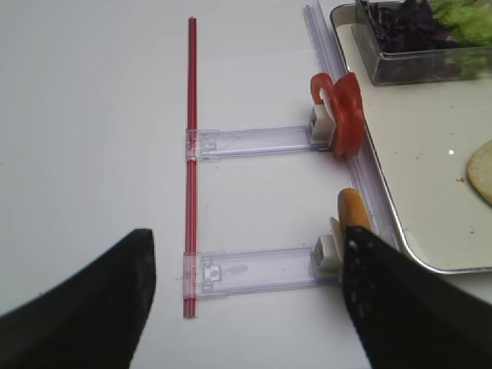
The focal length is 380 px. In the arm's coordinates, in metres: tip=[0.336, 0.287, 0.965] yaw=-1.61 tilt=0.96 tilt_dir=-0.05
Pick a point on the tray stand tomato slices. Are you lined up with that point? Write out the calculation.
Tray stand tomato slices: at (342, 115)
Going straight down, the gripper lands at: (241, 350)
Offset right in the image ≈ 0.094 m
Offset up in the image ≈ 0.191 m
Image right, in the arm's axes = (cos(yaw), sin(yaw)) = (cos(-1.61), sin(-1.61)) = (-0.039, -0.999)
Image up, in the arm's axes = (-sin(yaw), cos(yaw)) = (0.999, -0.039)
Move = offset right · image right + offset up · image up = 0.094 · (-0.039, -0.999) + 0.191 · (0.999, -0.039) = (0.187, -0.101) m
New position = tip + move = (0.336, 0.287) + (0.187, -0.101) = (0.523, 0.186) m
Distance to move = √(0.187² + (-0.101)²) = 0.213 m
Lined up (within 0.02 m)? 0.213 ≥ 0.02, so no
